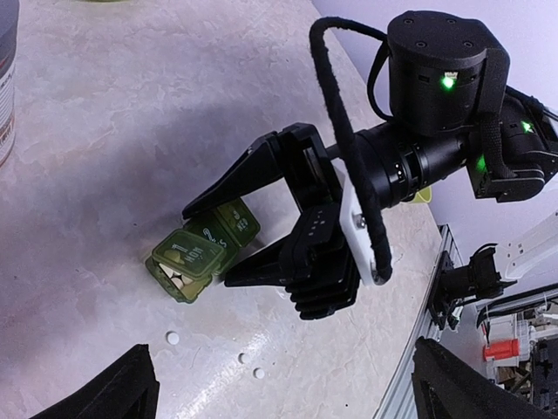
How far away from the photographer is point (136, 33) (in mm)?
243

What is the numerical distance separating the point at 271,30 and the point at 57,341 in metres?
0.467

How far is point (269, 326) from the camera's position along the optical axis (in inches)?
9.69

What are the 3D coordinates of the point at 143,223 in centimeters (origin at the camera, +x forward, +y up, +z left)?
(20.1, -1.0, 9.5)

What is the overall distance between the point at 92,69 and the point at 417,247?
21.41 inches

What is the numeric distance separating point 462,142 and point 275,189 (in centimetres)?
18.0

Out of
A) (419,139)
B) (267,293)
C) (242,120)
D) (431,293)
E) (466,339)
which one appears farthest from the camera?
(466,339)

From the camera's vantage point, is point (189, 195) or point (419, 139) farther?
point (189, 195)

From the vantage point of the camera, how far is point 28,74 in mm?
160

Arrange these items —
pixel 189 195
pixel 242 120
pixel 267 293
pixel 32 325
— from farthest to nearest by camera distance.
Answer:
pixel 242 120 > pixel 267 293 > pixel 189 195 > pixel 32 325

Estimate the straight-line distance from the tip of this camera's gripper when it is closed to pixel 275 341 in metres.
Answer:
0.162

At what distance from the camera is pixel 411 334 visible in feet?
1.350

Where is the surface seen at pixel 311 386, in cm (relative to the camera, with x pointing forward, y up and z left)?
(25.3, -16.3, -2.9)

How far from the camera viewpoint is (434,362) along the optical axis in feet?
0.256

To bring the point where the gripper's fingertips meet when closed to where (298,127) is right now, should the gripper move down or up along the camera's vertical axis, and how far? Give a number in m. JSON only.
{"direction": "up", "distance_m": 0.099}

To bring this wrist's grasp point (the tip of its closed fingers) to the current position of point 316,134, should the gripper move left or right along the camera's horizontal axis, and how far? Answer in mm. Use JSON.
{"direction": "right", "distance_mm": 19}

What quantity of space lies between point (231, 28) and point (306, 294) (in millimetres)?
363

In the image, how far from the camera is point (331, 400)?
263mm

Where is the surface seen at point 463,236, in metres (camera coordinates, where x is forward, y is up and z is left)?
(0.695, -0.067, -0.470)

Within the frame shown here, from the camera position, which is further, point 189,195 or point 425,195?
point 425,195

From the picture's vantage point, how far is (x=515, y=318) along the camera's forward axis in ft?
2.352

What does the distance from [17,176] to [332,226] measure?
191 millimetres

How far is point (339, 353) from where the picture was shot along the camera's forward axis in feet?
0.959

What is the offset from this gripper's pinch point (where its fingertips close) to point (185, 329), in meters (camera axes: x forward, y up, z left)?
(0.102, -0.032, 0.067)

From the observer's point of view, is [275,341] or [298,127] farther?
[275,341]

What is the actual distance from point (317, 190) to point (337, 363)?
202mm

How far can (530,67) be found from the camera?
455 mm
